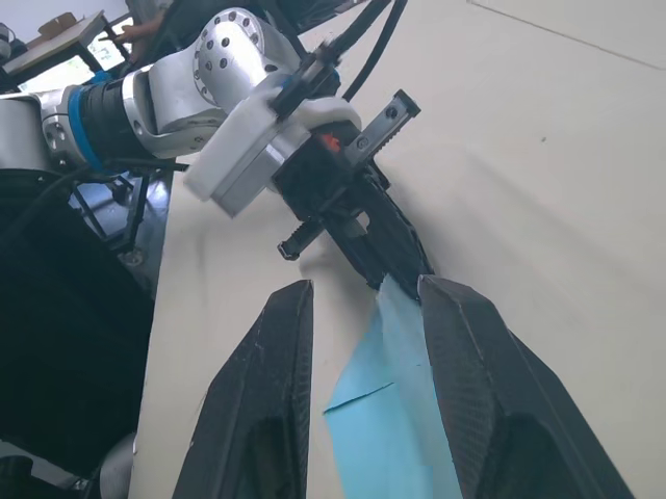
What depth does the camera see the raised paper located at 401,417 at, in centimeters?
Roughly 17.3 centimeters from the viewpoint.
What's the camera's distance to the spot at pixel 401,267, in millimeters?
That's 187 millimeters.
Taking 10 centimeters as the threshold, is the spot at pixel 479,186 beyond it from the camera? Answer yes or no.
Yes
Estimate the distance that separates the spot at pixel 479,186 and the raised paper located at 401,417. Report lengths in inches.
5.8 inches or so.
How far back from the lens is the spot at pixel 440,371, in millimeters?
The camera is 85 millimeters from the spot at pixel 440,371.
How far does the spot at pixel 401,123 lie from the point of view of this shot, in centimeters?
Roughly 18.5 centimeters.
